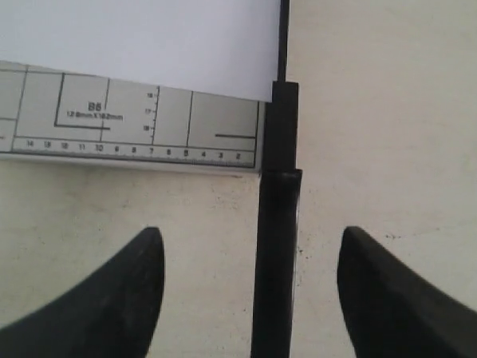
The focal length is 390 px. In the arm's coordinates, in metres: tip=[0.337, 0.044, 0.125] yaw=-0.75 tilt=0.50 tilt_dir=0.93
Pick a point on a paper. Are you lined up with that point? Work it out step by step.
Paper: pixel (190, 32)
Going straight down, the gripper lands at: (252, 252)
Offset right in the picture ≈ -0.044 m
Offset up in the picture ≈ 0.119 m
Picture right, in the arm's axes = (cos(yaw), sin(yaw)) = (cos(-0.75), sin(-0.75)) = (0.732, -0.682)
Picture up, in the arm's axes = (-sin(yaw), cos(yaw)) = (0.682, 0.732)
Move = offset right * picture right + offset up * picture up = -0.044 * (0.732, -0.682) + 0.119 * (0.682, 0.732) = (0.049, 0.117) m
Goal = tip + move = (0.337, 0.044) + (0.049, 0.117) = (0.386, 0.161) m
Length of the move = sqrt(0.049^2 + 0.117^2) = 0.127 m
Lined up (within 0.02 m)? 0.127 >= 0.02, so no
